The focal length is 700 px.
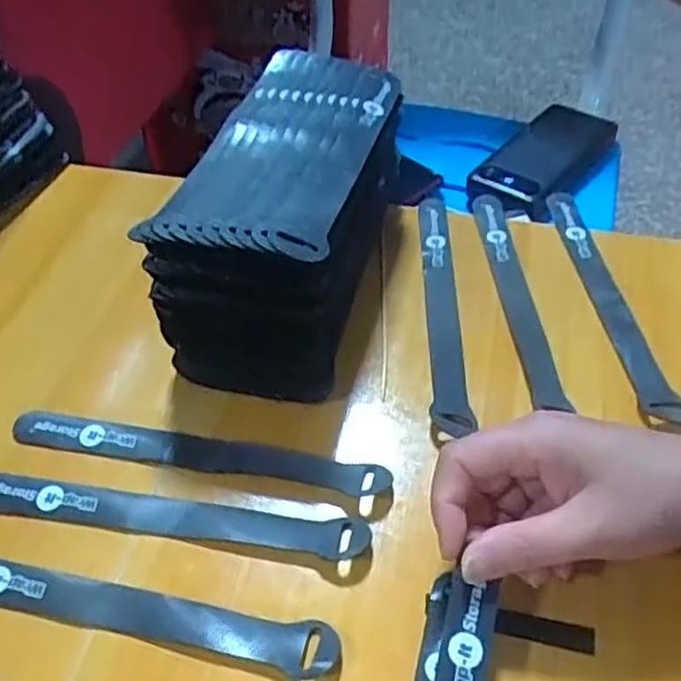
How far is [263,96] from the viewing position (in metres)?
0.456

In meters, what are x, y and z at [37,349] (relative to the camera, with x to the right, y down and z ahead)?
(-0.184, 0.006, 0.427)

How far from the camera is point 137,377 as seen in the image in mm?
406

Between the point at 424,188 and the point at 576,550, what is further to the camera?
the point at 424,188

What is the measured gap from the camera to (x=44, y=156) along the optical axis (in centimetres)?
58.9

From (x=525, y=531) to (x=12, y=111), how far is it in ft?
1.671

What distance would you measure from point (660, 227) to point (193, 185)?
1367 millimetres

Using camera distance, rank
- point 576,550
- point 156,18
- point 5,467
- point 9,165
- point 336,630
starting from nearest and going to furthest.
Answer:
point 576,550 < point 336,630 < point 5,467 < point 9,165 < point 156,18

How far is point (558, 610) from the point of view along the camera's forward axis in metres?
0.306

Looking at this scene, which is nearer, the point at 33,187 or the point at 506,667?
the point at 506,667

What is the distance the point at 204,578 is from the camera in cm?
32.2

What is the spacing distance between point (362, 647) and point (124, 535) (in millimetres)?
127

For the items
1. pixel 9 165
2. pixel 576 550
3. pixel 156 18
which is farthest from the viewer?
pixel 156 18

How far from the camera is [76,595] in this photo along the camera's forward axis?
0.321 meters

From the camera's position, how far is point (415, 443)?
0.367 meters

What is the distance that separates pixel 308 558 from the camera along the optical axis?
32.2cm

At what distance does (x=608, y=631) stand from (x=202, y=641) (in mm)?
174

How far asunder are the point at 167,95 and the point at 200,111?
0.266 meters

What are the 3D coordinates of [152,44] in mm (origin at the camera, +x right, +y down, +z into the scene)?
(-335, -527, 1253)

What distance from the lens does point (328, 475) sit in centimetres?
34.9

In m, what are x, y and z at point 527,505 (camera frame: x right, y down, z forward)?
(0.085, 0.075, 0.320)

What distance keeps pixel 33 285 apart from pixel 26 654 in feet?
0.798

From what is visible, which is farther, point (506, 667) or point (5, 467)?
point (5, 467)
